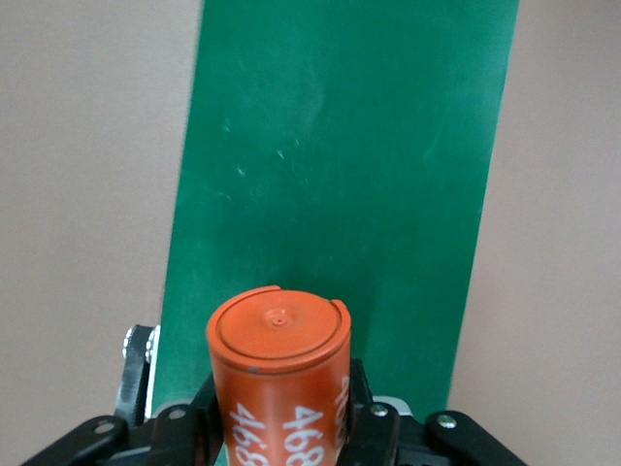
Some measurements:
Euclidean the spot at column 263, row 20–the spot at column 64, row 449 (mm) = 177
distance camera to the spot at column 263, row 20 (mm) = 172
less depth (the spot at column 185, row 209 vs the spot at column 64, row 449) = spot at column 64, row 449
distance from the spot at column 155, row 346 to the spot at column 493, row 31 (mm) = 222
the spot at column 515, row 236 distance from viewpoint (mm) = 265
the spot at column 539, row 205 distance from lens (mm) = 265
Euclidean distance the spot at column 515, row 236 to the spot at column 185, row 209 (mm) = 222
